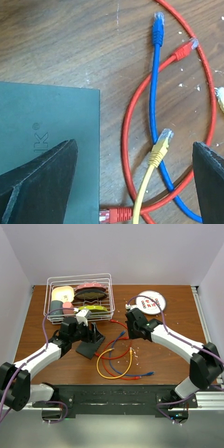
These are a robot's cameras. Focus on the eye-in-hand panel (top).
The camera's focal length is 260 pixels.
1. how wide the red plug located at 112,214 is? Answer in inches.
It's about 0.6 inches across.
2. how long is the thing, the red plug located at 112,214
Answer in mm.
I'd guess 31 millimeters.
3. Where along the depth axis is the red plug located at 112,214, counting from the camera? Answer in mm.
Depth: 239 millimeters.
